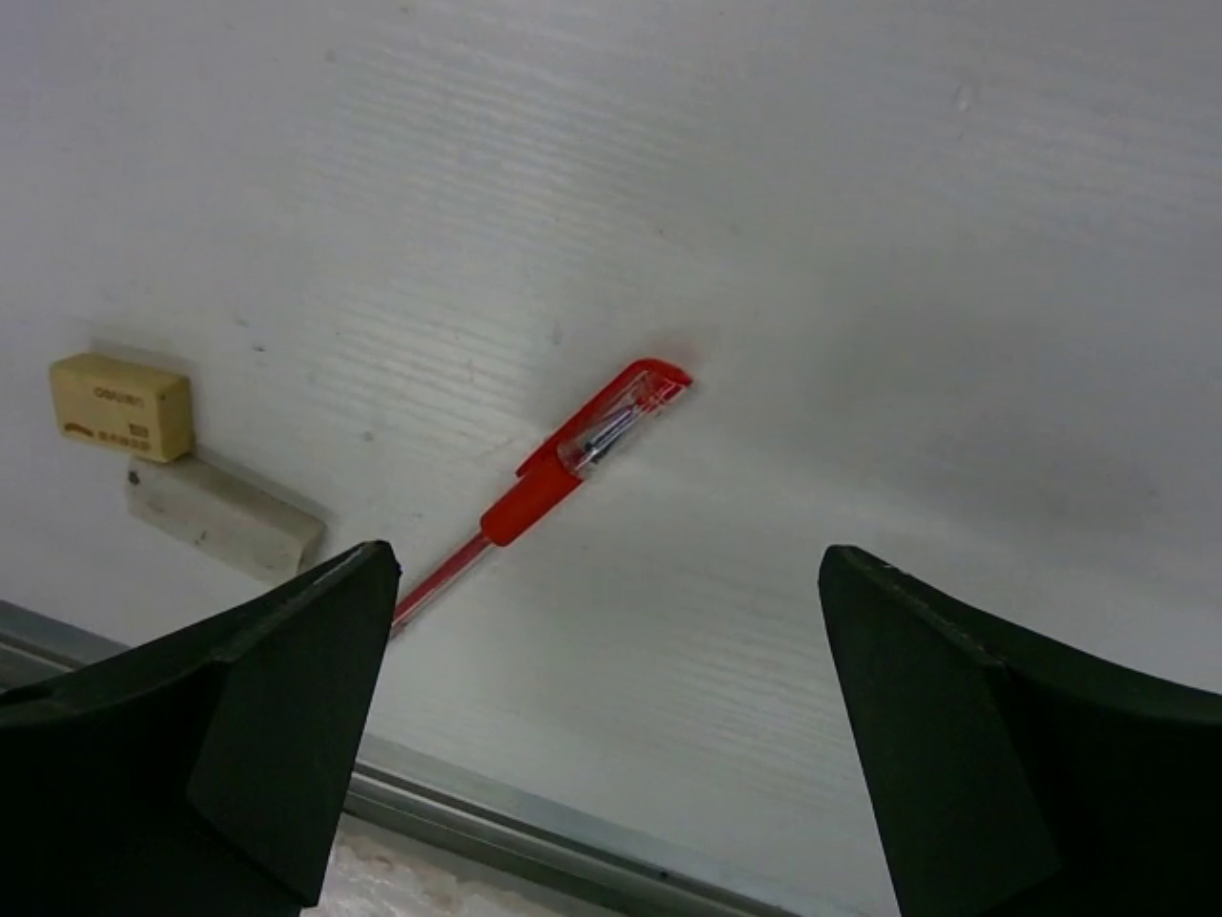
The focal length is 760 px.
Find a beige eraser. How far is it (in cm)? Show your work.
Pixel: (125, 405)
Endpoints: (51, 388), (192, 424)
Size in pixels = sqrt((192 - 51)^2 + (424 - 388)^2) = 146 px
Actual size ≈ 3.7 cm
Distance from the camera = focal length * actual size / size in pixels = 760 * 3.7 / 146 = 19.3 cm
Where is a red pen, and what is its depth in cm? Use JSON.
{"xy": [646, 386], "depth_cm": 16.8}
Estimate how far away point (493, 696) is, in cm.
22.3
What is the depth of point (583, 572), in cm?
19.9
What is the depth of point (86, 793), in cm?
6.4
